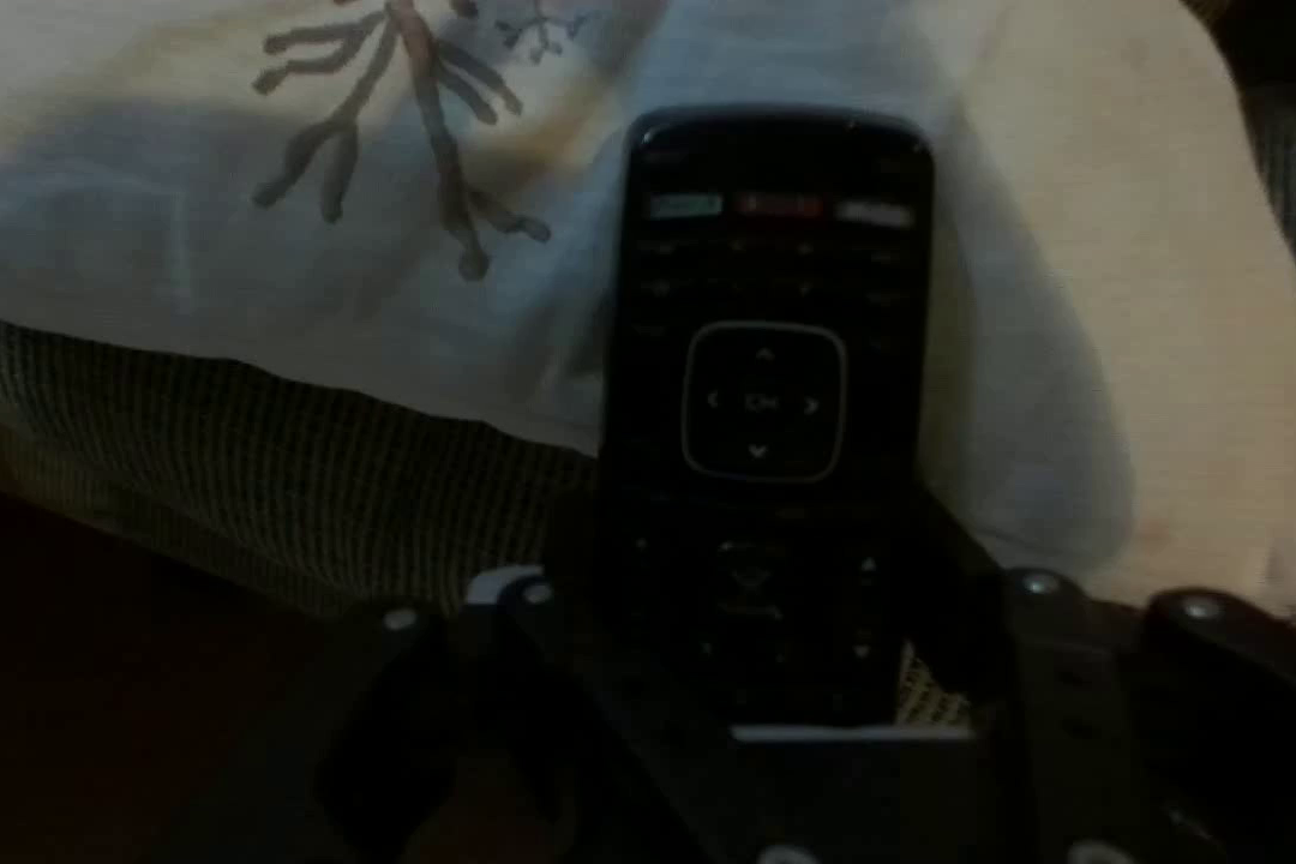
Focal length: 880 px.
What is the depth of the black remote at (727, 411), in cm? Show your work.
Real size ≈ 5.2 cm
Edges: (606, 404), (918, 424)
Size in pixels = √((918 - 606)² + (424 - 404)²) = 313 px
Distance = focal length × real size / size in pixels = 880 × 5.2 / 313 = 14.6 cm
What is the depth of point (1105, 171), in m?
0.169
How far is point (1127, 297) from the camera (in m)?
0.162
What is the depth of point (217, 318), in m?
0.171
